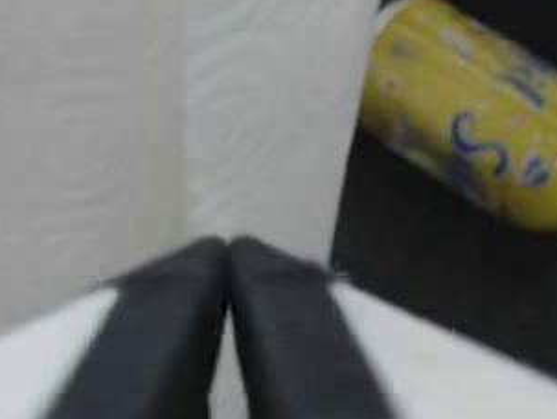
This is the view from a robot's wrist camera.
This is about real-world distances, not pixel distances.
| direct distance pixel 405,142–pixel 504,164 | 5cm. |
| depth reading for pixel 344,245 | 49cm. |
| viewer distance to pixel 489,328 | 47cm. |
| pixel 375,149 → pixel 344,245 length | 7cm. |
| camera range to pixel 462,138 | 50cm. |
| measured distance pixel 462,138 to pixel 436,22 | 6cm. |
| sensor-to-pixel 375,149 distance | 54cm. |
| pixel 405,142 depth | 53cm. |
